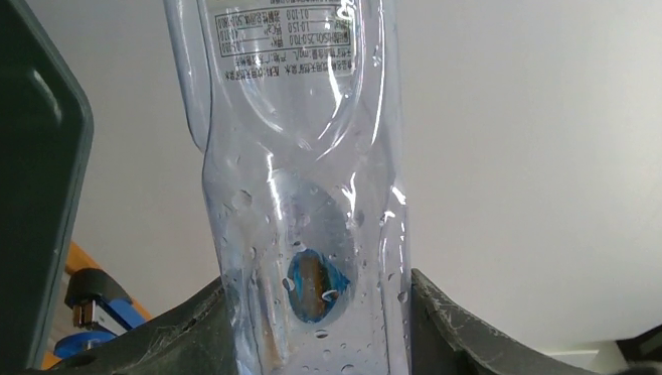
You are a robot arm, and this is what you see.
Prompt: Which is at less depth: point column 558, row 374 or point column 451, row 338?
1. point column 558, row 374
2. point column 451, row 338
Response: 1

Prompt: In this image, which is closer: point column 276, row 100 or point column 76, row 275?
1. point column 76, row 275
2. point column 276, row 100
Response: 2

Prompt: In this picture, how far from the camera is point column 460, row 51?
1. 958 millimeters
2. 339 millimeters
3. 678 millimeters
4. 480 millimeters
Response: 2

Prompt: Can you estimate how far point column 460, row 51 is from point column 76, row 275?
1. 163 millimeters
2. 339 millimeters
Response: 2

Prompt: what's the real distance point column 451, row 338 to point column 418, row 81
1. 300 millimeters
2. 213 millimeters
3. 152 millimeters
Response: 1

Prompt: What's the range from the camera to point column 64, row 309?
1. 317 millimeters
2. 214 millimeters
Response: 1

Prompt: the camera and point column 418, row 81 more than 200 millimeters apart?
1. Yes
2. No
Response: 1

